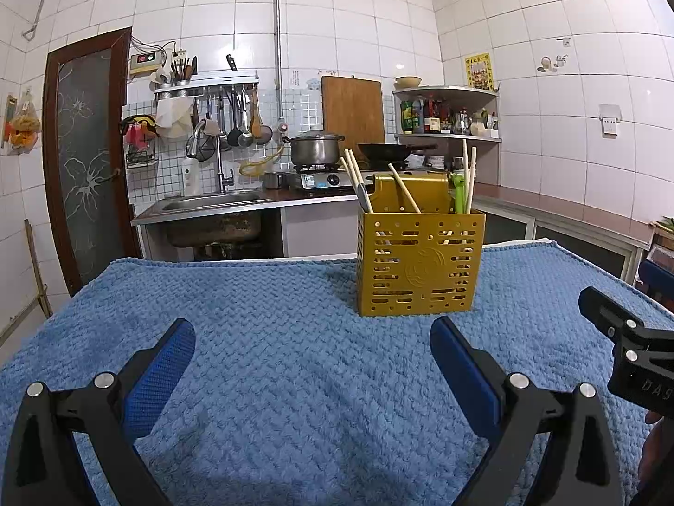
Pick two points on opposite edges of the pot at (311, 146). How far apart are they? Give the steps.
Real size ≈ 16.7 cm
Edges: (313, 130), (314, 165)
Size in the image = sqrt((314 - 313)^2 + (165 - 130)^2) = 35 px
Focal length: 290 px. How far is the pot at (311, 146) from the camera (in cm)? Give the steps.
Depth = focal length * real size / size in the image = 290 * 16.7 / 35 = 138.4 cm
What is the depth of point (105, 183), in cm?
136.5
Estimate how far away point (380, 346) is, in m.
0.28
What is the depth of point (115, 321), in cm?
31.2
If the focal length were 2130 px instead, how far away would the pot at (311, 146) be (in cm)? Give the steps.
Depth = focal length * real size / size in the image = 2130 * 16.7 / 35 = 1016.3 cm
